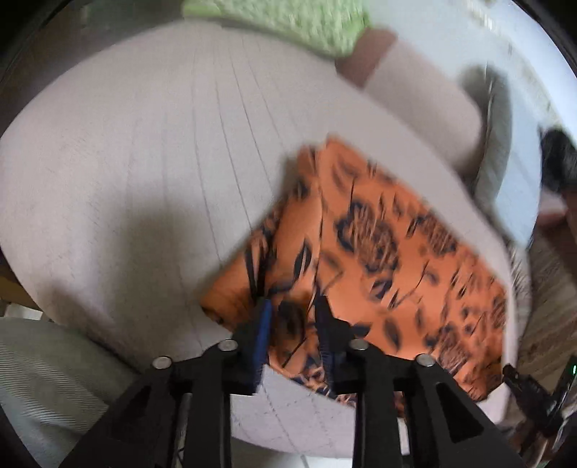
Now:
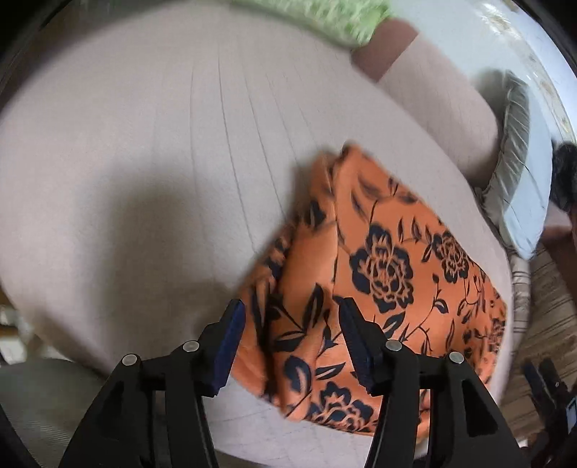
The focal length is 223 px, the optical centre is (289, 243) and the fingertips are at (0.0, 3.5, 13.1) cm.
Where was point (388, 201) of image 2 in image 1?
[368, 181]
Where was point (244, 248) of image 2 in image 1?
[240, 221]
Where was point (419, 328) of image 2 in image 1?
[410, 296]
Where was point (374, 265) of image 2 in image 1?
[358, 237]
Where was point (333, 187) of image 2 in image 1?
[316, 170]
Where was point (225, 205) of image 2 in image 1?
[224, 188]
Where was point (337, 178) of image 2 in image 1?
[319, 161]
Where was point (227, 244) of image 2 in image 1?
[225, 218]
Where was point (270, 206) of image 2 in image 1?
[263, 189]
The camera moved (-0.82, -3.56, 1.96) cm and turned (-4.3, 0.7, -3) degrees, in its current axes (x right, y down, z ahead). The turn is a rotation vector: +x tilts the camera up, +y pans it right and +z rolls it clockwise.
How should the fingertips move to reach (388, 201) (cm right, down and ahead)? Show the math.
Same point in image 1: (368, 181)
Lens distortion: small
Without the rotation = (368, 181) rotated by (4.3, -0.7, 3) degrees = (370, 167)
Parallax in y = 167 - 201 = -34 px
Pixels from centre = 167 - 243 = -76 px
Depth = (focal length · move down - pixels from centre · move ahead) / parallax = (223 · (-3.56) - (-76) · 1.96) / (-34) = (-793.88 - (-148.96)) / (-34) = -644.92 / (-34) = 19.0 cm
Right of the camera ≈ 9.2 cm
Down from the camera ≈ -3.9 cm
From the fingertips = (right, down, depth) - fingertips = (9.2, -3.9, 19.0) - (0.0, 3.5, 13.1) = (9.2, -7.4, 5.9) cm
Would closing now pinch that exact spot? no
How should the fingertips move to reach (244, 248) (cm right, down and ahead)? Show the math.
Same point in image 1: (240, 221)
Lens distortion: small
Without the rotation = (240, 221) rotated by (4.3, -0.7, 3) degrees = (238, 201)
Parallax in y = 201 - 248 = -47 px
Pixels from centre = 201 - 243 = -42 px
Depth = (focal length · move down - pixels from centre · move ahead) / parallax = (223 · (-3.56) - (-42) · 1.96) / (-47) = (-793.88 - (-82.32)) / (-47) = -711.56 / (-47) = 15.1 cm
Right of the camera = (x - centre x) · depth / focal length = (244 - 289) · 15.1 / 223 = -3.0 cm
Down from the camera = (y - centre y) · depth / focal length = (248 - 243) · 15.1 / 223 = 0.3 cm
From the fingertips = (right, down, depth) - fingertips = (-3.0, 0.3, 15.1) - (0.0, 3.5, 13.1) = (-3.0, -3.2, 2.0) cm
Would closing now pinch that exact spot? no
